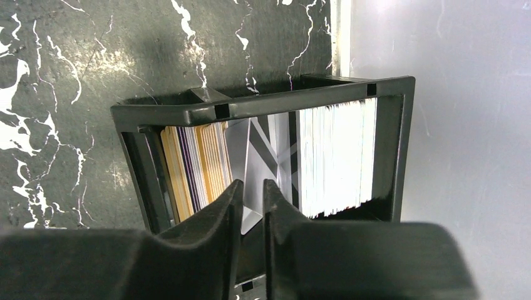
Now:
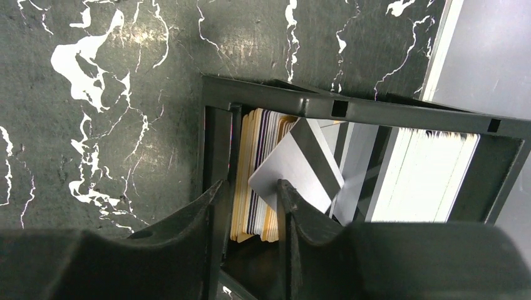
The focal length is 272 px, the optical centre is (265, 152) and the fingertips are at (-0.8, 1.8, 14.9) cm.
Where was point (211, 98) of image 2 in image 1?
[122, 125]
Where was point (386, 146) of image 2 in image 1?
[295, 126]
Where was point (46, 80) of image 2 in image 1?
out of view
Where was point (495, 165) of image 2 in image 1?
[392, 121]
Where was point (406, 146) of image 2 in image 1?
[310, 123]
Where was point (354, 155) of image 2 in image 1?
[278, 138]
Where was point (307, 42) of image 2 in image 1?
[210, 48]
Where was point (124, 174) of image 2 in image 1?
[74, 205]
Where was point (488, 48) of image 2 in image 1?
[381, 14]
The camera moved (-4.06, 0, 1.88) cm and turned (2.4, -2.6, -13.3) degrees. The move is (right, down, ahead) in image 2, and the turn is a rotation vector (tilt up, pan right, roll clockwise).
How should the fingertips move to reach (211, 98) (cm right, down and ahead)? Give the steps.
Same point in image 1: (122, 125)
Lens distortion: small
Corrected for the turn = (122, 125) rotated by (-2.4, 2.6, 13.3) degrees = (146, 107)
Parallax in x = 146 − 211 = -65 px
Pixels from centre = 146 − 265 = -119 px
Depth = (focal length × move right − pixels from centre × move ahead) ÷ parallax = (272 × (-4.06) − (-119) × 1.88) ÷ (-65) = (-1104.32 − (-223.72)) ÷ (-65) = -880.6 ÷ (-65) = 13.5 cm
Right of the camera = (x − centre x) × depth ÷ focal length = (211 − 265) × 13.5 ÷ 272 = -2.7 cm
Down from the camera = (y − centre y) × depth ÷ focal length = (98 − 152) × 13.5 ÷ 272 = -2.7 cm
From the fingertips = (right, down, depth) − fingertips = (-2.7, -2.7, 13.5) − (-0.8, 1.8, 14.9) = (-1.9, -4.5, -1.4) cm
Between the fingers? no
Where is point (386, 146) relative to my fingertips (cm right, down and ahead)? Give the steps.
Same point in image 1: (295, 126)
Lens distortion: small
Corrected for the turn = (295, 126) rotated by (-2.4, 2.6, 13.3) degrees = (311, 146)
Parallax in x = 311 − 386 = -75 px
Pixels from centre = 311 − 265 = 46 px
Depth = (focal length × move right − pixels from centre × move ahead) ÷ parallax = (272 × (-4.06) − 46 × 1.88) ÷ (-75) = (-1104.32 − 86.48) ÷ (-75) = -1190.8 ÷ (-75) = 15.9 cm
Right of the camera = (x − centre x) × depth ÷ focal length = (386 − 265) × 15.9 ÷ 272 = 7.1 cm
Down from the camera = (y − centre y) × depth ÷ focal length = (146 − 152) × 15.9 ÷ 272 = -0.4 cm
From the fingertips = (right, down, depth) − fingertips = (7.1, -0.4, 15.9) − (-0.8, 1.8, 14.9) = (7.9, -2.2, 1.0) cm
Between the fingers? no
